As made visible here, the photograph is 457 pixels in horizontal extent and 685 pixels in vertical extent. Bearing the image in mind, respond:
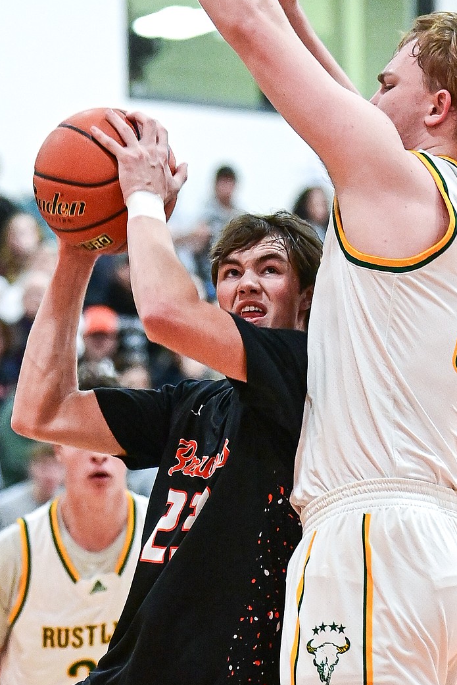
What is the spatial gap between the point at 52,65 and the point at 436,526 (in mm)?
12388

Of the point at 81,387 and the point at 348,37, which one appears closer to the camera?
the point at 81,387

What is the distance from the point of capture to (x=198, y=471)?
146 inches

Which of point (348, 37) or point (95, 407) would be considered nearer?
point (95, 407)

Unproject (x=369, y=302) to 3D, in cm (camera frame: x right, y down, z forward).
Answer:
(30, -9, 329)

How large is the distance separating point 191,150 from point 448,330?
41.1ft

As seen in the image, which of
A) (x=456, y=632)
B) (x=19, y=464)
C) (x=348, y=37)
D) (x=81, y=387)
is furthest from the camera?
(x=348, y=37)

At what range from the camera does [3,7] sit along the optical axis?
584 inches

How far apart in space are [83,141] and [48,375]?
605 millimetres

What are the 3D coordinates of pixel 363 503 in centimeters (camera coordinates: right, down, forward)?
(28, 34, 323)

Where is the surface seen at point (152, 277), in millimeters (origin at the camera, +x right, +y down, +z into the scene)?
(-164, -140, 3371)

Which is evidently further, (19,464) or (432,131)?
(19,464)

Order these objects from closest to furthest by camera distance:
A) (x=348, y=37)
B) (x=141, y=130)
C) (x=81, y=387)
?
(x=141, y=130), (x=81, y=387), (x=348, y=37)

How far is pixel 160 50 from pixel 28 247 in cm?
389

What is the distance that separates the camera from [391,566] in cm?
317

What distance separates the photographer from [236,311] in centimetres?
380

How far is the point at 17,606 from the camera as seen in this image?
5199 millimetres

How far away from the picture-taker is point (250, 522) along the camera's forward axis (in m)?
3.59

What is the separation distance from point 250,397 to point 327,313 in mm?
255

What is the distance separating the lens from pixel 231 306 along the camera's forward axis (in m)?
3.82

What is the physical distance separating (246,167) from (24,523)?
1100 cm

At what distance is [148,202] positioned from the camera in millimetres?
3558

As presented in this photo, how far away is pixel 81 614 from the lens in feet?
17.0
